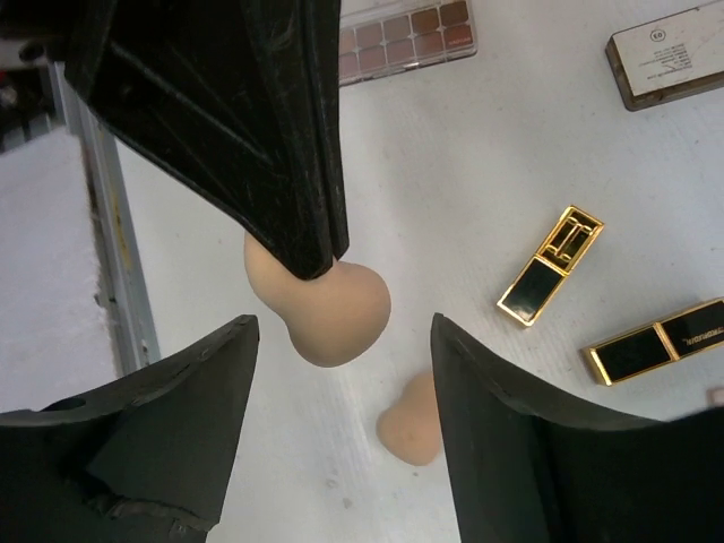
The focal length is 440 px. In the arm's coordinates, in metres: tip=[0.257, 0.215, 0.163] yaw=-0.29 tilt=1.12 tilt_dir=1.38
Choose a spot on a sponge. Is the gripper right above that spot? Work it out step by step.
Sponge: pixel (328, 308)
Spot straight below the gripper: (343, 327)
Gap right in the image ≈ -0.001 m
Gap up in the image ≈ 0.005 m
Image right, in the arm's axes = (cos(yaw), sin(yaw)) = (cos(-0.29), sin(-0.29)) = (0.958, -0.286)
Image up, in the arm's axes = (-sin(yaw), cos(yaw)) = (0.286, 0.958)
Move = gap right * image right + gap up * image up = -0.001 * (0.958, -0.286) + 0.005 * (0.286, 0.958) = (0.000, 0.005) m
Goal = tip + move = (0.257, 0.215) + (0.000, 0.005) = (0.257, 0.220) m
Distance to move = sqrt(0.000^2 + 0.005^2) = 0.005 m
Lined up (within 0.02 m)? 0.005 < 0.02, so yes
